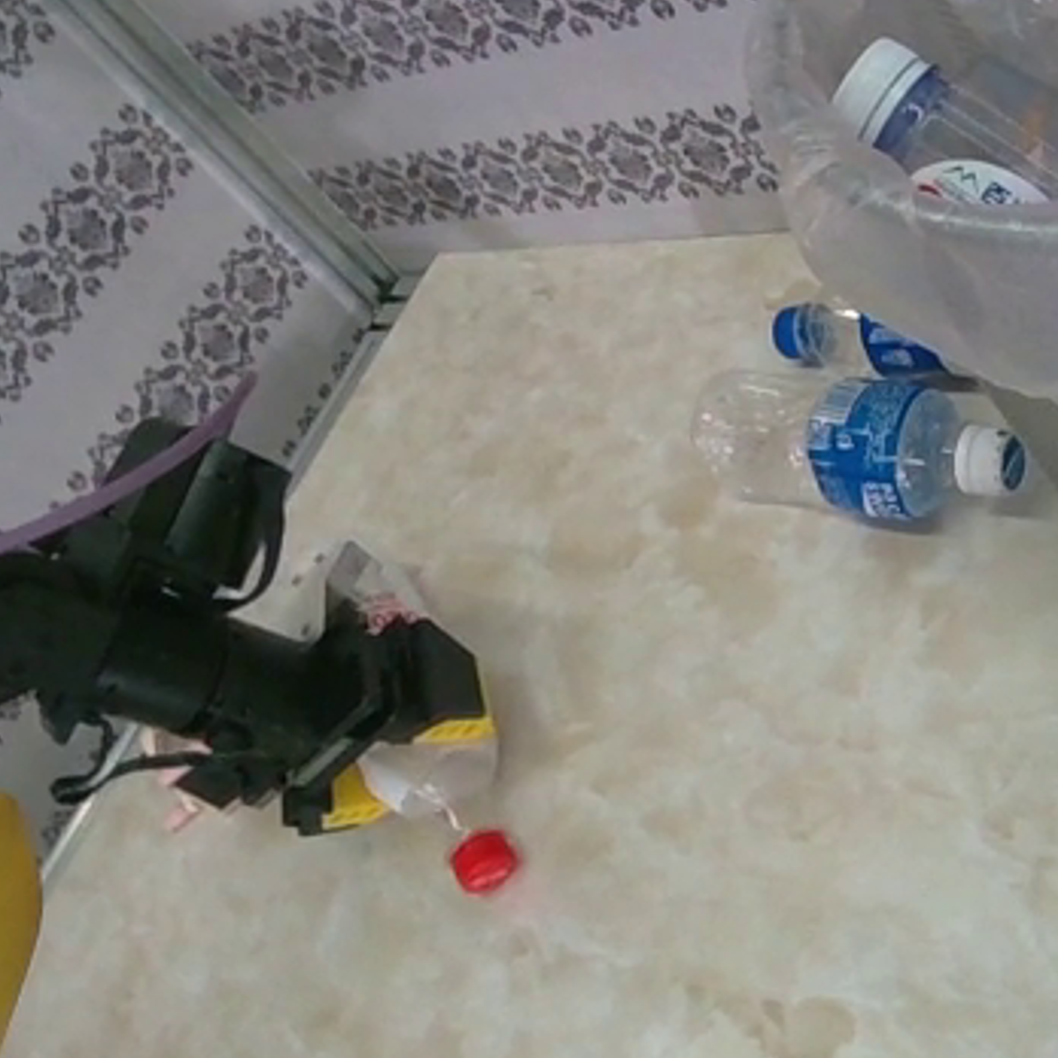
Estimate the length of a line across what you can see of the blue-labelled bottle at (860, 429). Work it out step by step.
Actual size ≈ 6.4 cm
Endpoints: (857, 514), (863, 377)
Size in the image = sqrt((863 - 857)^2 + (514 - 377)^2) = 137 px
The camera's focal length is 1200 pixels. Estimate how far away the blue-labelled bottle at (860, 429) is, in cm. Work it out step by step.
Depth = focal length * actual size / size in the image = 1200 * 6.4 / 137 = 56.1 cm
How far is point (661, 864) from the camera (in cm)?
53.8
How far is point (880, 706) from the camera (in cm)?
52.8
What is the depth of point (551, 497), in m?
0.73
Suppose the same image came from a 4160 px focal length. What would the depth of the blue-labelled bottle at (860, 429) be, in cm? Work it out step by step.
Depth = focal length * actual size / size in the image = 4160 * 6.4 / 137 = 194.3 cm
